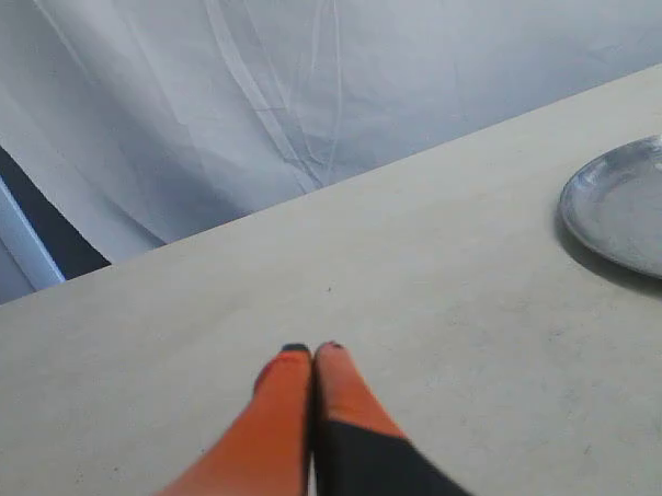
In the photo, the plate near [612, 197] is found to the right of the gripper.
The axial distance from the jaws to the plate is 357 mm.
